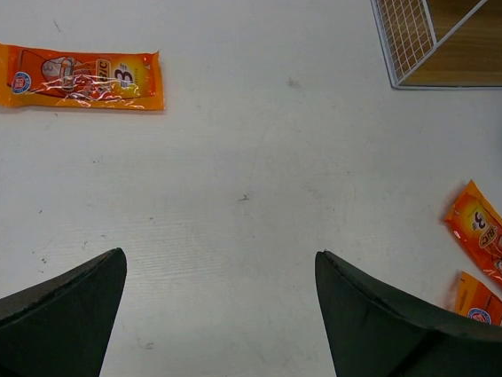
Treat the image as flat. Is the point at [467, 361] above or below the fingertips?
Below.
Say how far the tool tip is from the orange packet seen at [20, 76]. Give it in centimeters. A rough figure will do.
35 centimetres.
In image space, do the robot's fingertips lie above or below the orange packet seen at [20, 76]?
Below.
